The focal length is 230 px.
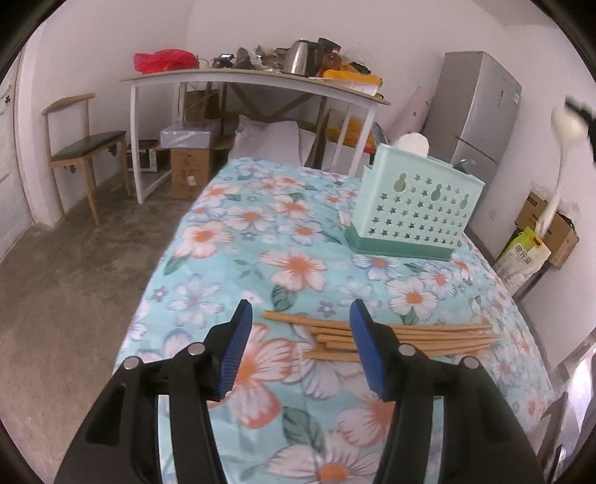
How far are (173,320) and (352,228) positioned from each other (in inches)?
9.42

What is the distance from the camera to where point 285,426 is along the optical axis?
0.358 ft

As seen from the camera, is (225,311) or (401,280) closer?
(225,311)

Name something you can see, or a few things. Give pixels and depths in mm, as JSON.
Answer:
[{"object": "cluttered white side table", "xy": [260, 76], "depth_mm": 667}, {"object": "flowered tablecloth", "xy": [298, 238], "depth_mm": 269}]

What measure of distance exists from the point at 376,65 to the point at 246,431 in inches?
91.30

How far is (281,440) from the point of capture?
0.101 m

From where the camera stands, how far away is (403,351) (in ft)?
0.237

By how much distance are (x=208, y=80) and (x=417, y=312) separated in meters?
1.003

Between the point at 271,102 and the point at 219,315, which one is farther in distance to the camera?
the point at 271,102

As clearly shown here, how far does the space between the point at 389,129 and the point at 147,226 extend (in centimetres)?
212.4

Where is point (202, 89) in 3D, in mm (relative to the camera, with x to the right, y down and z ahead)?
(-700, -1171, 1254)

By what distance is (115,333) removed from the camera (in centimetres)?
52.5

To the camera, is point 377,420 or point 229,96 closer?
point 377,420

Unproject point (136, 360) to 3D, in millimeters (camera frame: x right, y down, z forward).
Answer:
(-59, 41, 62)

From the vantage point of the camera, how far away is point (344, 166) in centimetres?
161.1

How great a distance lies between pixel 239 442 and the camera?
95mm

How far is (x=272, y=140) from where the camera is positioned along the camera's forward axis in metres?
1.272

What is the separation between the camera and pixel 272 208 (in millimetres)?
313
